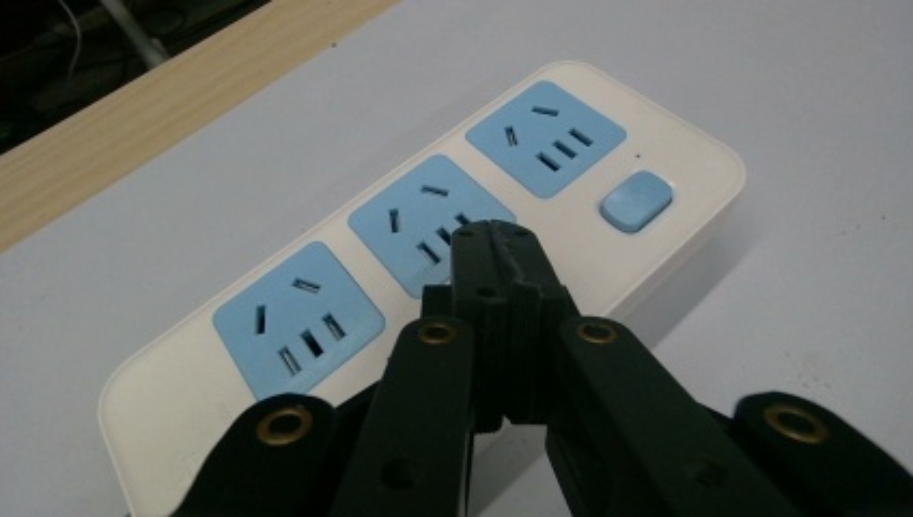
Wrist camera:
Question: Estimate how far from the lens the blue switch button is. In centimetres, please.
Answer: 12 cm.

Question: Estimate how far from the lens the power strip is. In centimetres, please.
Answer: 13 cm.

Question: Could you tell me whether the blue switch button would fit into a gap 3 cm wide? Yes or no?
Answer: Yes.

